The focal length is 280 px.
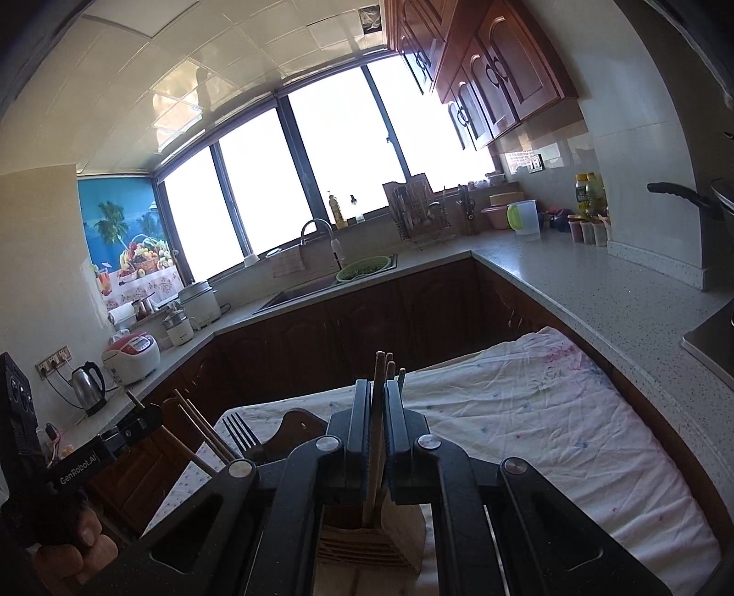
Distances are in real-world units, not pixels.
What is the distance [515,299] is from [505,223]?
79.3 cm

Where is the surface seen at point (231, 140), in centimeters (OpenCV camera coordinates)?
(-113.3, -140.4, 174.4)

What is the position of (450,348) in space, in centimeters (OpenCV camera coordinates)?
(37.7, 16.3, 134.3)

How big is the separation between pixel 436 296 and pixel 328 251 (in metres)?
0.83

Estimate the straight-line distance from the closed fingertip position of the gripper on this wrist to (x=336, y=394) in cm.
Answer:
44.9

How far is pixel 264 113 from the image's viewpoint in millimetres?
1638

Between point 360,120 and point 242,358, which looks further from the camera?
point 360,120

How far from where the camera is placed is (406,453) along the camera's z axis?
7.6 cm

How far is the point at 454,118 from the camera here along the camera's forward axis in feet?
4.48

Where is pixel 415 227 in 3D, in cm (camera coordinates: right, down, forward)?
(23.8, -48.4, 151.0)

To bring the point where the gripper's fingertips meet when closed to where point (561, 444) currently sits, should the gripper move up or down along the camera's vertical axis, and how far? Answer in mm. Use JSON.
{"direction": "down", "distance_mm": 124}

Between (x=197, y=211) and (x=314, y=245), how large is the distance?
1191mm

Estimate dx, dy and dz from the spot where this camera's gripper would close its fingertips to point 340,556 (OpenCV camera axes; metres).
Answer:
(-0.032, 0.194, 0.065)

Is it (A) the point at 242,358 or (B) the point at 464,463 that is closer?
(B) the point at 464,463

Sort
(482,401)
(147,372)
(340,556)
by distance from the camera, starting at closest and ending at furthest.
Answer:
(340,556), (482,401), (147,372)

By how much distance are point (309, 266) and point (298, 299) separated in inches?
18.51

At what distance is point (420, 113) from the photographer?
5.220 feet

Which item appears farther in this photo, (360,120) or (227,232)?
(227,232)

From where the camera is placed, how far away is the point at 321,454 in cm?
7.3

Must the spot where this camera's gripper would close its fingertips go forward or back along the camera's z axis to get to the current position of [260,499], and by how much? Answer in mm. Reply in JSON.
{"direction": "back", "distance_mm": 68}

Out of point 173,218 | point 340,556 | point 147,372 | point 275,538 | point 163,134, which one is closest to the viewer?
point 275,538

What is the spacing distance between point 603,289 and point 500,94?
0.81m

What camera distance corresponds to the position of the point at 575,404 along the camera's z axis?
308 millimetres

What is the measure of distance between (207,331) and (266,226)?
0.93 metres

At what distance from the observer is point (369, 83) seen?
1.53 metres

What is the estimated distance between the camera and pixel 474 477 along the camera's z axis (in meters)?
0.06

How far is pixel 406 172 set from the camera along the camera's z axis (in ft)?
5.73
